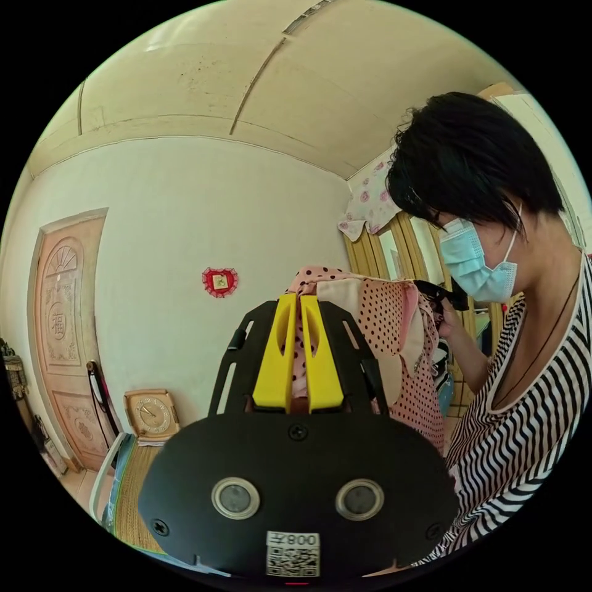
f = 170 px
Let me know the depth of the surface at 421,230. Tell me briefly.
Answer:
It's roughly 1.34m from the lens.
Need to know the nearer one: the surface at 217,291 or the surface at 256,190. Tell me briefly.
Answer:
The surface at 217,291, by the look of it.
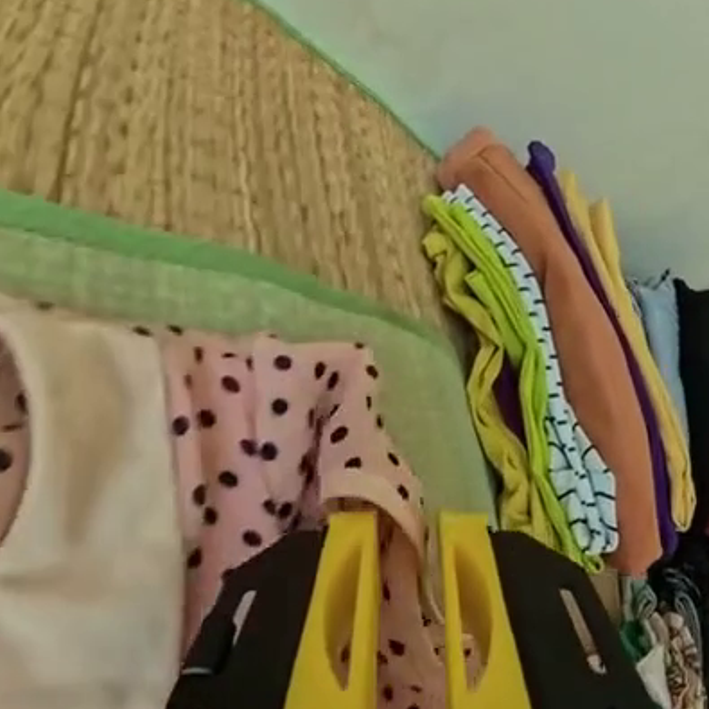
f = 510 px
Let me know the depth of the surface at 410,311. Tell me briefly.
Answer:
It's roughly 0.38m from the lens.
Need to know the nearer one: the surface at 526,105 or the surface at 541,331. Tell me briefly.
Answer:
The surface at 541,331, by the look of it.
